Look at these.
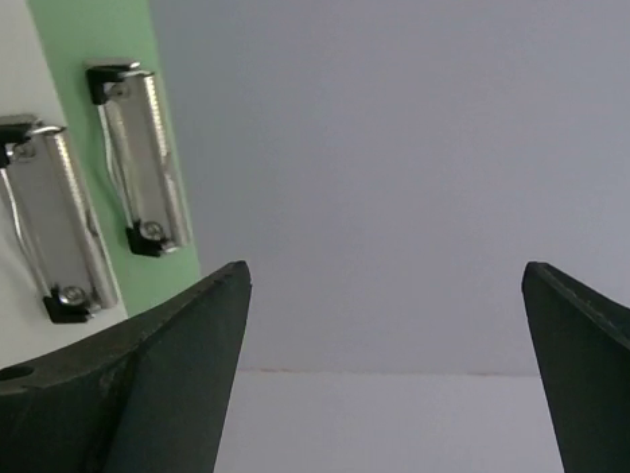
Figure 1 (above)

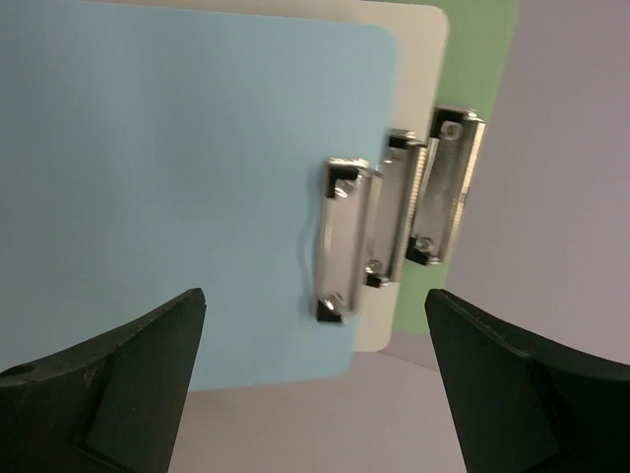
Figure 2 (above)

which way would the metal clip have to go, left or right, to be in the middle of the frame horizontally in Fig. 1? Right
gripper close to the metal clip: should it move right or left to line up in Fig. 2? Right
